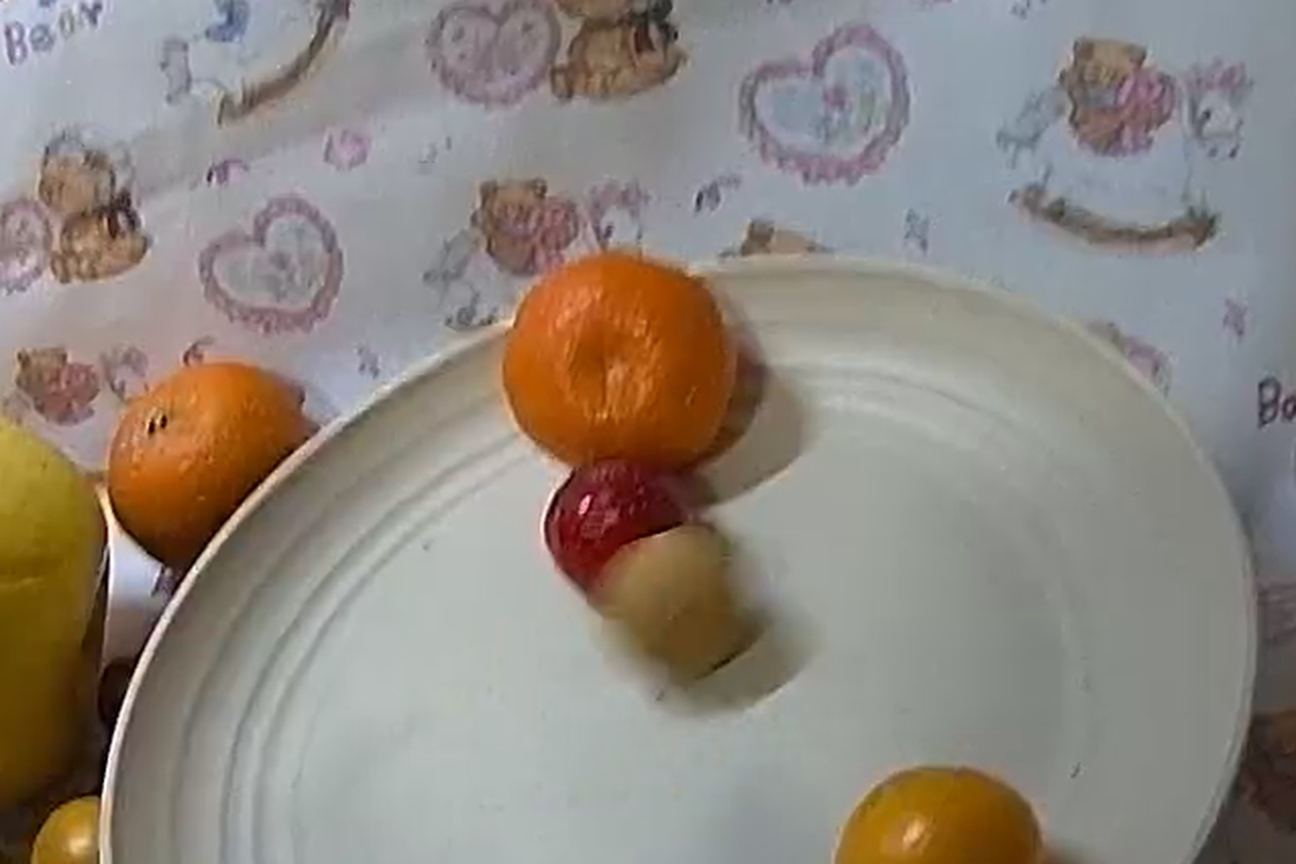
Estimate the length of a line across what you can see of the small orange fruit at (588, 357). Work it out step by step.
Physical span ≈ 4.5 cm
Endpoints: (504, 354), (736, 364)
Span in pixels = √((736 − 504)² + (364 − 354)²) = 232 px
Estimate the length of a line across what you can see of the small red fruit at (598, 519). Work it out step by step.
Physical span ≈ 2.6 cm
Endpoints: (550, 555), (661, 473)
Span in pixels = √((661 − 550)² + (555 − 473)²) = 138 px
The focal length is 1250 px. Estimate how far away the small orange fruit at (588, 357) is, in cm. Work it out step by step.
Depth = focal length × physical span ÷ span in pixels = 1250 × 4.5 ÷ 232 = 24.2 cm
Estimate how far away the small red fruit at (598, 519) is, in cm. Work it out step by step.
Depth = focal length × physical span ÷ span in pixels = 1250 × 2.6 ÷ 138 = 23.6 cm
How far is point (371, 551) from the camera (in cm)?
25.6
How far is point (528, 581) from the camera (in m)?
0.243
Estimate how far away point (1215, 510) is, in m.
0.180
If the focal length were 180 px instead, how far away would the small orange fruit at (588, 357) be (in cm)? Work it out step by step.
Depth = focal length × physical span ÷ span in pixels = 180 × 4.5 ÷ 232 = 3.5 cm
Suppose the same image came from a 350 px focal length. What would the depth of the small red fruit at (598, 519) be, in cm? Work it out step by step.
Depth = focal length × physical span ÷ span in pixels = 350 × 2.6 ÷ 138 = 6.6 cm
